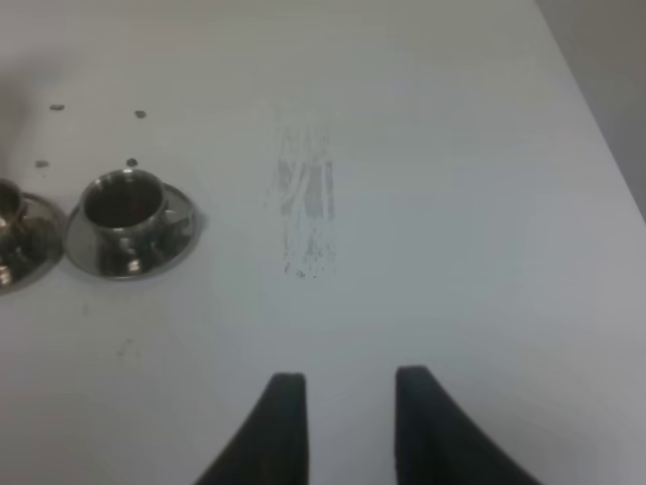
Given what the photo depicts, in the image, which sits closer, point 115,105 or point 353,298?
point 353,298

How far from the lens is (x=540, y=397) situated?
0.382 m

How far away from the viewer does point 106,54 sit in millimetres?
597

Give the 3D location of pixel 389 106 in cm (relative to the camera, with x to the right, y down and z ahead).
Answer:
(6.3, -12.8, 55.9)

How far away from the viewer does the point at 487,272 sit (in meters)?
0.442

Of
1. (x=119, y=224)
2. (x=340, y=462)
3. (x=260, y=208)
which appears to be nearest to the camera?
(x=340, y=462)

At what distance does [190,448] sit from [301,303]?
0.119 metres

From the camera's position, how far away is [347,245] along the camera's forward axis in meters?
0.455

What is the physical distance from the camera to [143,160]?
506 mm

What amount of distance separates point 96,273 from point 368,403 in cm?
20.5

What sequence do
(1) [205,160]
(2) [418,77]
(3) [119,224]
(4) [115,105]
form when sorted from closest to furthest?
(3) [119,224] < (1) [205,160] < (4) [115,105] < (2) [418,77]

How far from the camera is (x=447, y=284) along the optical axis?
0.435 metres

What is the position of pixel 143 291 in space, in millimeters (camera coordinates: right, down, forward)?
(-123, 31, 425)

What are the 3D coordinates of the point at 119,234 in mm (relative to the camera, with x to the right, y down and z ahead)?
(-135, -8, 410)

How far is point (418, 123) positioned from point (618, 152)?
17.7 centimetres

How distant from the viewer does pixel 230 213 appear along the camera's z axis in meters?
0.471

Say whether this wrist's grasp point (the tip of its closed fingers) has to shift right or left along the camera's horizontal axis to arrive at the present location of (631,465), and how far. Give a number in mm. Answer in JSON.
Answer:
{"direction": "right", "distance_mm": 44}

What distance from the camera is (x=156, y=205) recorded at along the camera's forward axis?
43.4 centimetres

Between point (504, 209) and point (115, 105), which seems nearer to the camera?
point (504, 209)

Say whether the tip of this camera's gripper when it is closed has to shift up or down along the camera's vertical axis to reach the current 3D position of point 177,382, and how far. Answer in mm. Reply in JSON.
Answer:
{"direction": "down", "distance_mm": 54}

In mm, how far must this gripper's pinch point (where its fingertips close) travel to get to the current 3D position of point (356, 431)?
258

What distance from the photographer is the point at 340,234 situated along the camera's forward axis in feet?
1.512

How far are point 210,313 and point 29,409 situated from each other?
0.398 ft

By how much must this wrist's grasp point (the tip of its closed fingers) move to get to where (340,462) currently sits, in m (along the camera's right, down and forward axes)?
(0.007, 0.094, 0.233)

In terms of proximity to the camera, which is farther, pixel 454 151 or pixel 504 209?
pixel 454 151

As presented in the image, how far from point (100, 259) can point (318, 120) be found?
22.7cm

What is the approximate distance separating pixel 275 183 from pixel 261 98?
0.110 m
